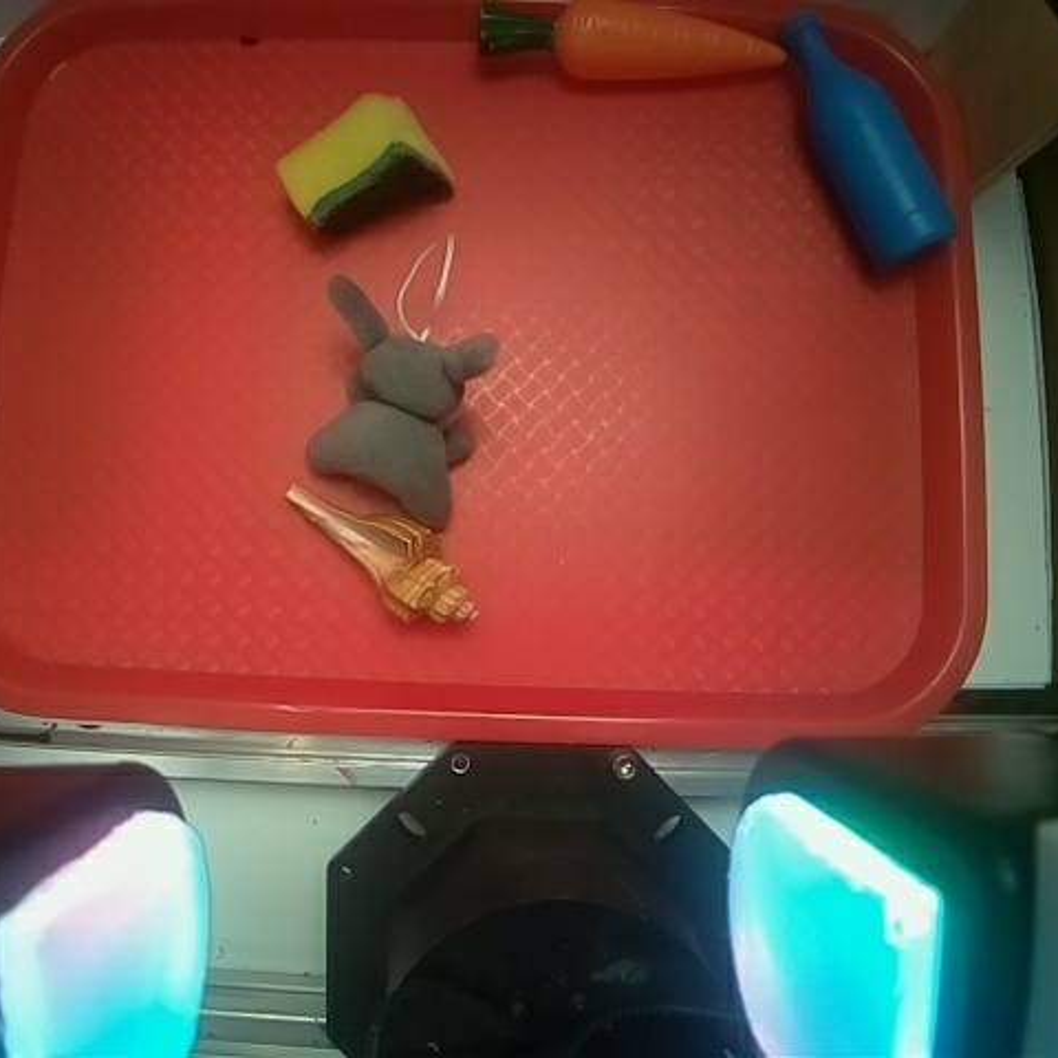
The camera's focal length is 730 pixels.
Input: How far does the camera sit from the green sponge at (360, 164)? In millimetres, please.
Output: about 256 millimetres
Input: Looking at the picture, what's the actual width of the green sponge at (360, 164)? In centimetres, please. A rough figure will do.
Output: about 4 centimetres
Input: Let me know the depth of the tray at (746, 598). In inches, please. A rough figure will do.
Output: about 11 inches
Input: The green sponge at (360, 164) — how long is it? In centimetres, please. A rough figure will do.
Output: about 5 centimetres
